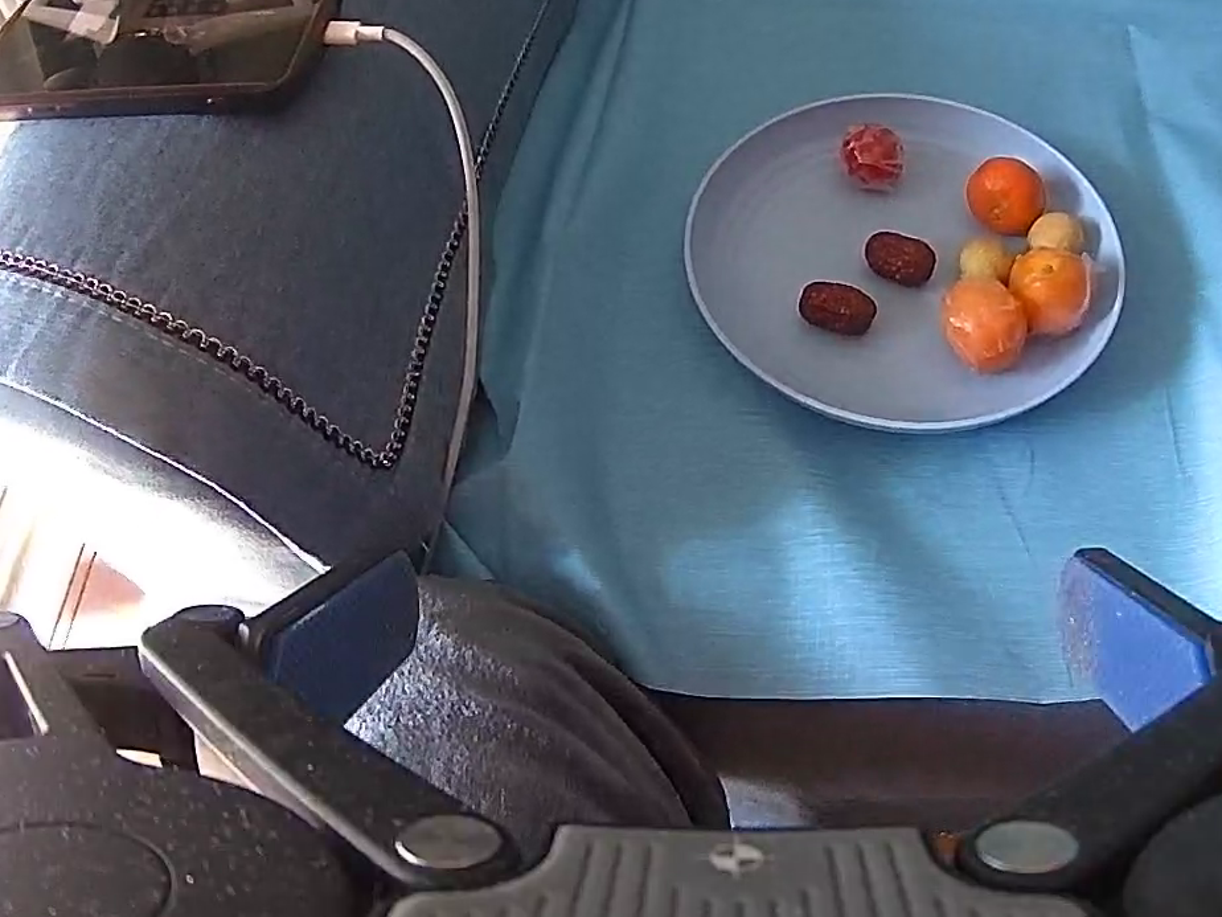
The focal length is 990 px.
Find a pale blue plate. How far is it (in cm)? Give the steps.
Pixel: (775, 218)
Opposite edges: (685, 263), (1123, 263)
Size in pixels = 1123 − 685 = 438 px
Real size ≈ 19.8 cm
Distance = focal length × real size / size in pixels = 990 × 19.8 / 438 = 44.8 cm
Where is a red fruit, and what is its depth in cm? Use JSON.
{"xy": [872, 152], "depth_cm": 46.8}
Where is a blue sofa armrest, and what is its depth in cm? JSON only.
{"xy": [217, 314], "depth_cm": 28.6}
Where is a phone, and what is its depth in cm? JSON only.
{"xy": [188, 40], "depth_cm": 32.6}
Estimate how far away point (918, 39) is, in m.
0.56
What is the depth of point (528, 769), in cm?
27.2
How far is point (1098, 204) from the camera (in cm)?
44.3
